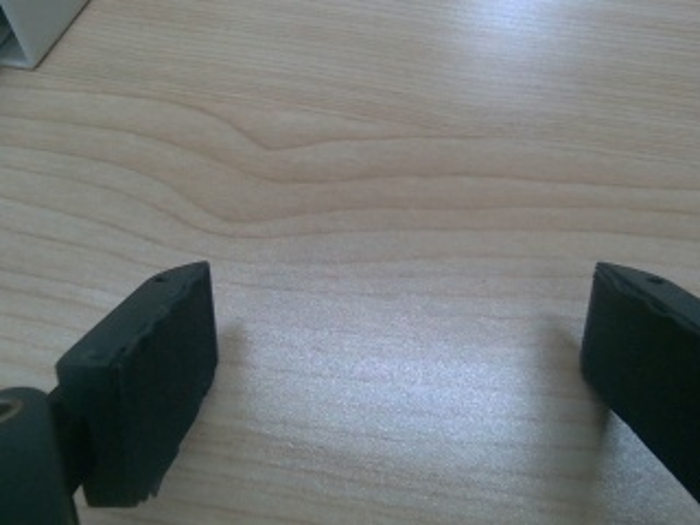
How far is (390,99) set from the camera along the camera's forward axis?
0.471 feet

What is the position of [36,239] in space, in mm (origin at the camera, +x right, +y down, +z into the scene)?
(-80, -6, 122)

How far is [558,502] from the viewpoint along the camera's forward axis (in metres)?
0.094

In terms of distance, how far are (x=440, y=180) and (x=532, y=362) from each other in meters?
0.053

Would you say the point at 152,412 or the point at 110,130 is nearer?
the point at 152,412

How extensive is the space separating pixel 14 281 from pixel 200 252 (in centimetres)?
4.5

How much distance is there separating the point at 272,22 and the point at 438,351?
0.405ft

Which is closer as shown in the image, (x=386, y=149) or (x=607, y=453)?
(x=607, y=453)

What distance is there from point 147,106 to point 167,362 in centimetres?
10.1

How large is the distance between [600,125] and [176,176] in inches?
4.84

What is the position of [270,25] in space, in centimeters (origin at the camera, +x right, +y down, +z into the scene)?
(-2.7, -8.0, 16.0)

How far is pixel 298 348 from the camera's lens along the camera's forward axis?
0.109 m

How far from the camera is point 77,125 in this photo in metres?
0.140

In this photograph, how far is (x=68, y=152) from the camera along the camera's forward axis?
136 millimetres

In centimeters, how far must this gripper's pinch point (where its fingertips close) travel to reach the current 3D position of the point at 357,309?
1.0

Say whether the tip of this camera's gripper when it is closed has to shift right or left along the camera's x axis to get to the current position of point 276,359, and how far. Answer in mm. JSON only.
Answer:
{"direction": "left", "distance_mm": 27}

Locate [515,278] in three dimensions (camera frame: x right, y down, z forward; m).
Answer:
(0.041, 0.004, 0.116)

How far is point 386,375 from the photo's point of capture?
4.17 inches

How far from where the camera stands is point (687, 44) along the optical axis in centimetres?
15.3

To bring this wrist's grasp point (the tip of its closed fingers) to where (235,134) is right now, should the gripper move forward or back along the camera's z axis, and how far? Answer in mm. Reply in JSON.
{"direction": "forward", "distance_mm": 26}

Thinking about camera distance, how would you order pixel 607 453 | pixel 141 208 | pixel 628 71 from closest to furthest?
1. pixel 607 453
2. pixel 141 208
3. pixel 628 71

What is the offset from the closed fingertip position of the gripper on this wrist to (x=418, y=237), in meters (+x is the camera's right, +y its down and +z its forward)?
(0.007, -0.013, 0.010)

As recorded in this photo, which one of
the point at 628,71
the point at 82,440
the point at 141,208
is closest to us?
the point at 82,440

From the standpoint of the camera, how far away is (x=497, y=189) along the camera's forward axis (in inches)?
5.05

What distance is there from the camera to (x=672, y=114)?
0.140m

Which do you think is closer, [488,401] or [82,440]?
[82,440]

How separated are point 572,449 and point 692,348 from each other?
0.141 ft
